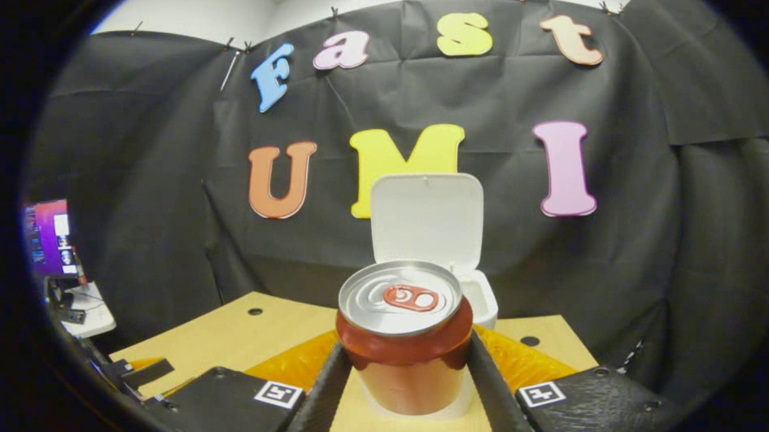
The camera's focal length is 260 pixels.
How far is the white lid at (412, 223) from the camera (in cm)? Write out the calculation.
True size: about 19.0 cm
Edge pixels: (371, 223), (482, 223)
Apparent size = 482 - 371 = 111 px
Distance from the camera = focal length * true size / apparent size = 260 * 19.0 / 111 = 44.5 cm
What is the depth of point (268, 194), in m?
0.847
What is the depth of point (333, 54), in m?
0.787
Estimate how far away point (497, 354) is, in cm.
10.0
